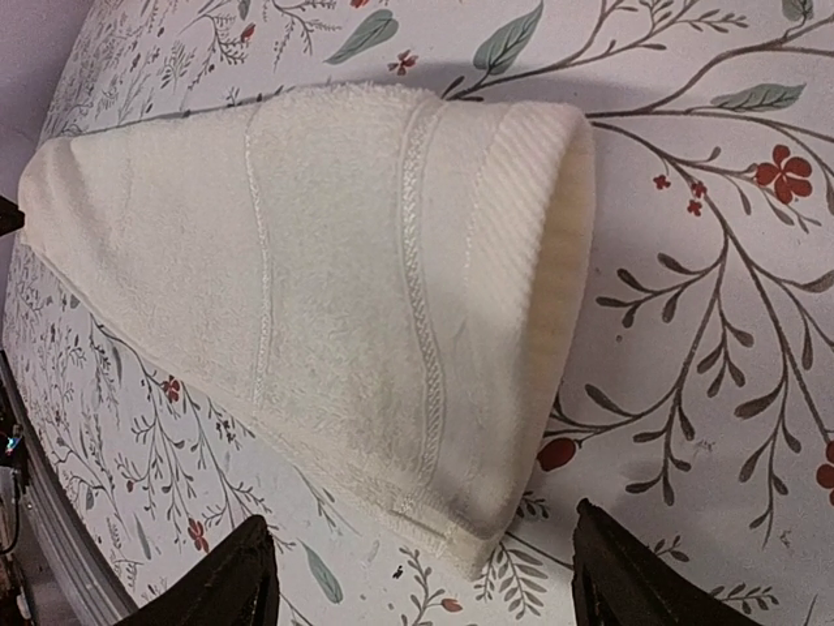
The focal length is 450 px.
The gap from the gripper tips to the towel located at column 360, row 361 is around 5.2 cm.
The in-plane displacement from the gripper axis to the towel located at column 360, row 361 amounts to 1.8 cm to the left and 2.1 cm up.
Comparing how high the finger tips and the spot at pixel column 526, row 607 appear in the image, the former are higher.
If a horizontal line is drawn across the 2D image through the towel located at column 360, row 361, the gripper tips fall below it.
